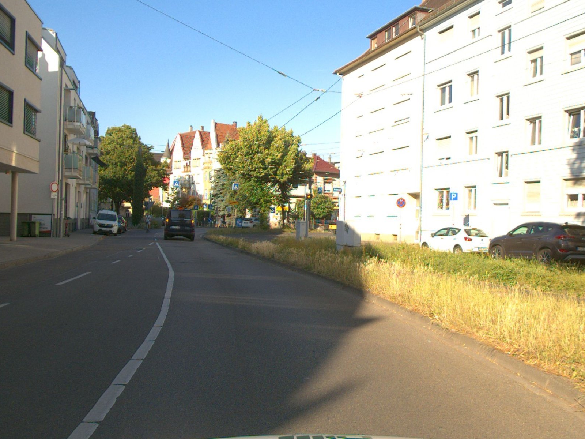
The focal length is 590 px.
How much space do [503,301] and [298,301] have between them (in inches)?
147

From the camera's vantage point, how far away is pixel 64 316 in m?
9.24

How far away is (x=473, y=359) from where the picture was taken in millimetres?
6388

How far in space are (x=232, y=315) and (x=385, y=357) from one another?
140 inches

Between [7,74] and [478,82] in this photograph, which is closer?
[7,74]

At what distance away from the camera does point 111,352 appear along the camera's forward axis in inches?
267

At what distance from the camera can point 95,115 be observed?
60480 millimetres

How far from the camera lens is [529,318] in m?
6.94

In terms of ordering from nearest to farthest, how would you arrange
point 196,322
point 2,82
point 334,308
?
point 196,322
point 334,308
point 2,82

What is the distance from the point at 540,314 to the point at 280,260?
42.7 ft

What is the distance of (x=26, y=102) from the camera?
90.7ft

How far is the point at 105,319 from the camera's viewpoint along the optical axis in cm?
899

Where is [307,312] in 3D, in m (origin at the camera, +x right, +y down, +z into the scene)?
(0.24, 1.44, 9.62)

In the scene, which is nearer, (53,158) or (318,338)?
(318,338)

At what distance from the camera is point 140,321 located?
887 centimetres

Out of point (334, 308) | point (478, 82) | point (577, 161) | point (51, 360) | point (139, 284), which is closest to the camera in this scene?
point (51, 360)

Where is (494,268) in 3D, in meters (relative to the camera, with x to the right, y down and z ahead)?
(5.44, 1.25, 15.89)

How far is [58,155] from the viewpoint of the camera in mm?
36301

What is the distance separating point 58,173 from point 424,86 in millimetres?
23404

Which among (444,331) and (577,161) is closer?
(444,331)

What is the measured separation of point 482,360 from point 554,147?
920 inches

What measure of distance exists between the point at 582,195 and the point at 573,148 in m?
2.03

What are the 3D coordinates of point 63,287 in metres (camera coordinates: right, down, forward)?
(-5.11, 1.45, 13.18)
